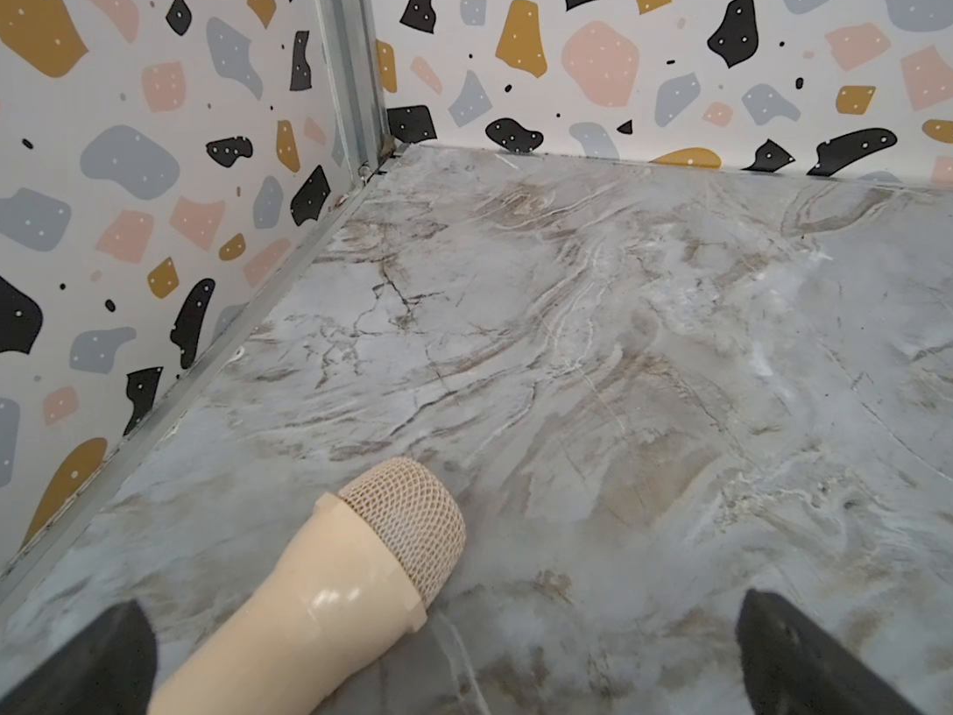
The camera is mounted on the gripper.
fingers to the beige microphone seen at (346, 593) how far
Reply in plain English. From the end effector fingertips to the beige microphone seen at (346, 593) it is 8.6 centimetres.
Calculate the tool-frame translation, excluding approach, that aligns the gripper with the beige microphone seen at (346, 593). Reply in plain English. To center the beige microphone seen at (346, 593) on the tool axis, the gripper moves 3.0 centimetres left and 6.0 centimetres down.
